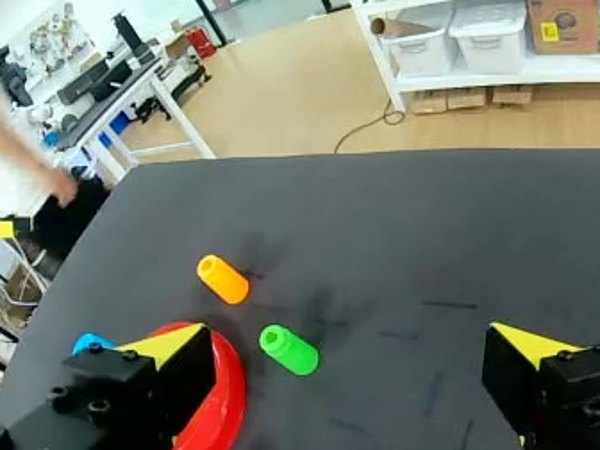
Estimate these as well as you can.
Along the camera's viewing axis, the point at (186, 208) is 0.579 m out.
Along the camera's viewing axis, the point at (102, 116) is 1.497 m out.
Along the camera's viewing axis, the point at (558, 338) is 0.215 m out.
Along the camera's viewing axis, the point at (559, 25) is 1.058 m out.
